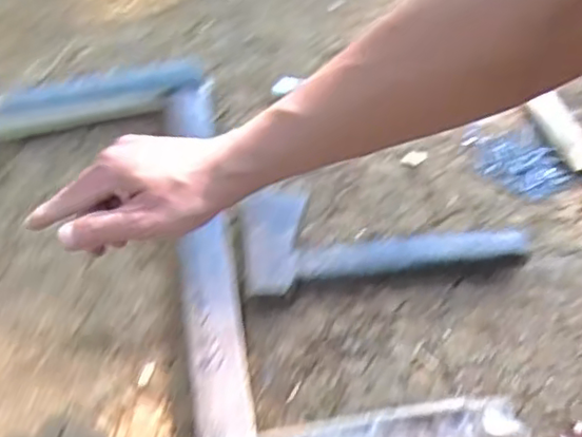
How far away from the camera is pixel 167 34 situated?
2.694 ft

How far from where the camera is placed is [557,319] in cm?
58.4

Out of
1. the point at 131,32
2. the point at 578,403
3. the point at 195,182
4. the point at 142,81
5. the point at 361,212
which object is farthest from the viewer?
the point at 131,32

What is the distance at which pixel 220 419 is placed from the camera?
0.527 meters

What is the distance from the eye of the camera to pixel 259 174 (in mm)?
431

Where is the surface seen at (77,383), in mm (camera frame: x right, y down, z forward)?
(-192, 148, 602)

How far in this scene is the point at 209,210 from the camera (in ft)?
1.452

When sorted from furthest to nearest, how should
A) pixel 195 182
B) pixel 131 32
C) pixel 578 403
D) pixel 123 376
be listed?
pixel 131 32 > pixel 123 376 > pixel 578 403 > pixel 195 182

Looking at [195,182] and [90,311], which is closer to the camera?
[195,182]

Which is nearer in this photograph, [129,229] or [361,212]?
[129,229]

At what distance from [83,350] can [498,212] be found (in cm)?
41.6

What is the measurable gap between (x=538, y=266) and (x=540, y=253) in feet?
0.046

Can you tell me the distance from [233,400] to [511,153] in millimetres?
374

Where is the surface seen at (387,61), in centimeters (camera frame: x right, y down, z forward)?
(5.4, -8.7, 37.1)

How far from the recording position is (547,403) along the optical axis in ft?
1.780

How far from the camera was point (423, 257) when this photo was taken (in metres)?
0.593

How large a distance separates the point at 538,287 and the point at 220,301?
0.939 ft

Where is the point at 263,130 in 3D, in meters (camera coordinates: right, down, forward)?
(-0.017, -0.055, 0.418)

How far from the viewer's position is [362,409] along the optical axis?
1.786ft

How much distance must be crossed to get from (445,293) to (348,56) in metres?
0.294

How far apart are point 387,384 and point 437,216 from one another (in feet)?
0.597

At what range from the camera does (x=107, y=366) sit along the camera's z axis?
60.7cm

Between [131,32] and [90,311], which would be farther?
[131,32]
